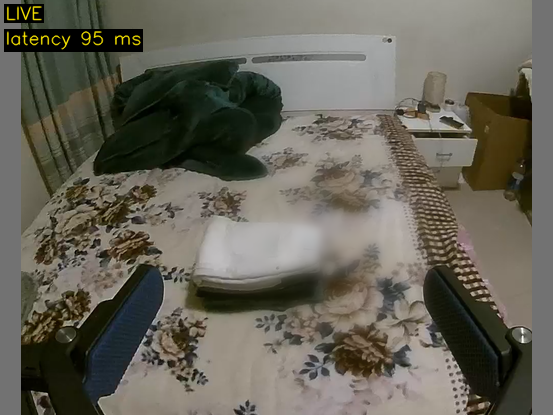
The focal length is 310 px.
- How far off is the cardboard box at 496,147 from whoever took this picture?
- Maybe 1.630 m.
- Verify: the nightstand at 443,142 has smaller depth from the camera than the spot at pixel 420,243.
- No.
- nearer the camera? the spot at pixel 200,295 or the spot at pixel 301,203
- That's the spot at pixel 200,295.
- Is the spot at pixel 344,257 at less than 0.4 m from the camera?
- No.
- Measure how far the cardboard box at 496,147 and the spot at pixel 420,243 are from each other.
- Estimated: 1.291 m.
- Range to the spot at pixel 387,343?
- It's roughly 0.676 m from the lens.
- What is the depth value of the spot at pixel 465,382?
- Maybe 0.557 m.
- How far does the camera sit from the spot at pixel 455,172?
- It's 1.807 m away.
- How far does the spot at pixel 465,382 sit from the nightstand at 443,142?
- ~1.432 m
